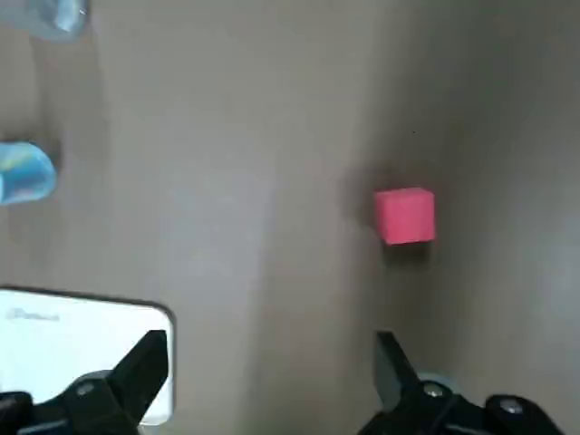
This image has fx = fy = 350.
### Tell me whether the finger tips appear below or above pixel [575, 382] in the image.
above

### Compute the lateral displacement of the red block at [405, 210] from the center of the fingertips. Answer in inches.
right 5.7

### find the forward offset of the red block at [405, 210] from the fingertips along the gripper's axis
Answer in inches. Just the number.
11.3

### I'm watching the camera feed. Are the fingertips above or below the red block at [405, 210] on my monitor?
below

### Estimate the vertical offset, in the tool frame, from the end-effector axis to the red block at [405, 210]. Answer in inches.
up 1.2

